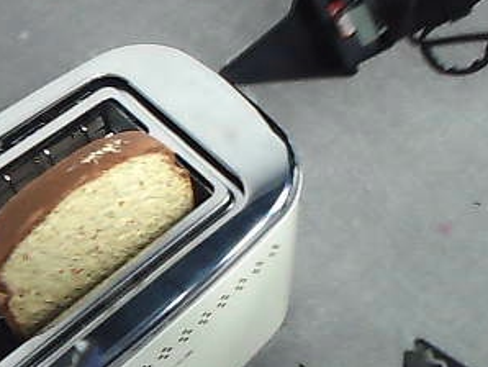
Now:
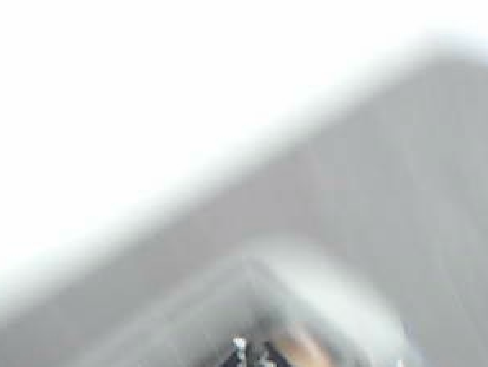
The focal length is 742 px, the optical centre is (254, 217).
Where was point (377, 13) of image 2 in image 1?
out of view
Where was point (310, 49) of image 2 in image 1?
out of view
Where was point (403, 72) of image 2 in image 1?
out of view
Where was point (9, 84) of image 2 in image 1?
out of view
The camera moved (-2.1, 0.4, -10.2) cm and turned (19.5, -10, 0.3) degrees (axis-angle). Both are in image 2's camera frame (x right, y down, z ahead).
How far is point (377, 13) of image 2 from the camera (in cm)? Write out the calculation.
Same point in image 1: out of view, so can't triangulate
Depth by eye ≈ 99.9 cm
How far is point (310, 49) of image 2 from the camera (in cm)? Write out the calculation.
Same point in image 1: out of view, so can't triangulate
Depth by eye ≈ 95.7 cm
